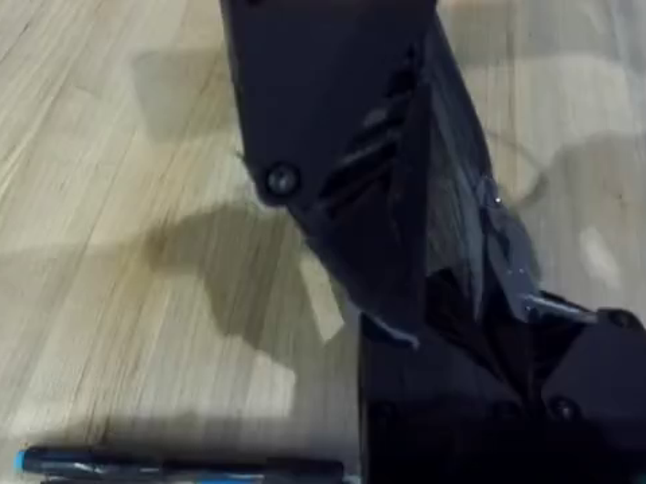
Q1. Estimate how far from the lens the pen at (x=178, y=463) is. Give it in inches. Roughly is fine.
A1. 8 in

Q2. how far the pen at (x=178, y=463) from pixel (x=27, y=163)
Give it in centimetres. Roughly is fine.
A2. 17 cm

